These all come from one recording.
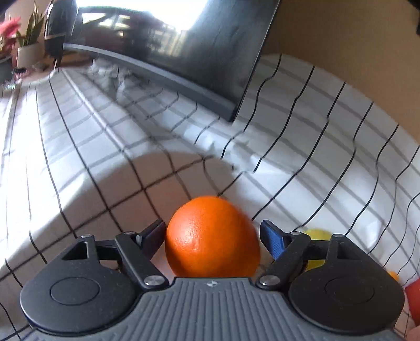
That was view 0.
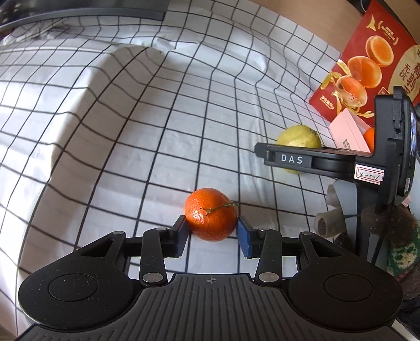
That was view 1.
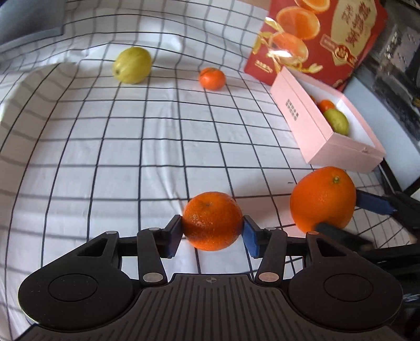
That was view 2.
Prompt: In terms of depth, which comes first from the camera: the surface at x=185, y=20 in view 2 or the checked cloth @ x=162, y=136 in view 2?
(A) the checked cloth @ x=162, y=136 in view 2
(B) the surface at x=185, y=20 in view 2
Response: (A)

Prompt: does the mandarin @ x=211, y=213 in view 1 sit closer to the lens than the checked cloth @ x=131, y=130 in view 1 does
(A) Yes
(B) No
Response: (A)

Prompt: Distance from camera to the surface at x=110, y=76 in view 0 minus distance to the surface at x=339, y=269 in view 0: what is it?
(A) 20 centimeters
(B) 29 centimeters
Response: (B)

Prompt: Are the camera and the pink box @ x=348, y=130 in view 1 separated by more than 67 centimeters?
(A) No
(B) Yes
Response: (A)

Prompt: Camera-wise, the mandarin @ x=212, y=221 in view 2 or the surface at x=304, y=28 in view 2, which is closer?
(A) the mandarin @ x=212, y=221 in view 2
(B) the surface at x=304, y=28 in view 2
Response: (A)

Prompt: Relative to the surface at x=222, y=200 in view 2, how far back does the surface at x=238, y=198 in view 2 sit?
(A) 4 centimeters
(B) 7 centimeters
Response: (B)

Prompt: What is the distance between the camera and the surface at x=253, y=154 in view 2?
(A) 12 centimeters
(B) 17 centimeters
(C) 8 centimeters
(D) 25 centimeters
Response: (D)

